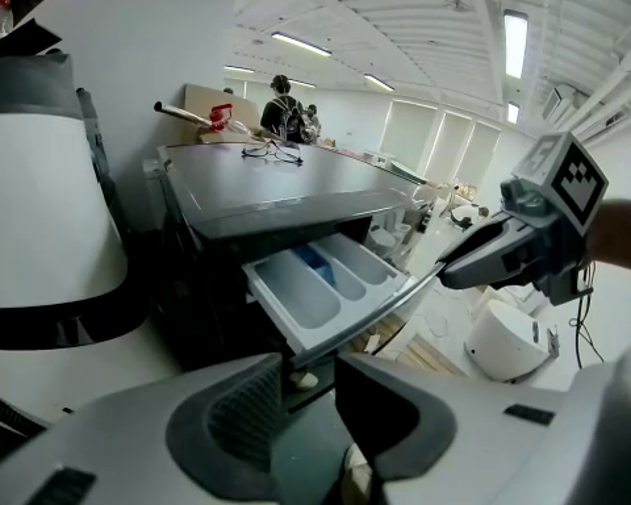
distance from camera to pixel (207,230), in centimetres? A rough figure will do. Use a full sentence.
The range from the camera to pixel (207,230) is 15 cm.
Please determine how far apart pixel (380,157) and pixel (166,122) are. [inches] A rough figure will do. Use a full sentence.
The direct distance between pixel (380,157) and pixel (166,122) works out to 229 in.
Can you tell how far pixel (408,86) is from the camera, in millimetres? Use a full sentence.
The distance from the camera to pixel (408,86) is 3991 mm.
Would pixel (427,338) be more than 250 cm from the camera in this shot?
no
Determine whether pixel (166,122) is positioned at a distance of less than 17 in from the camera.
no
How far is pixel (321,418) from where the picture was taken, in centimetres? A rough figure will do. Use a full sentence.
The distance between the lens and pixel (321,418) is 71 cm.
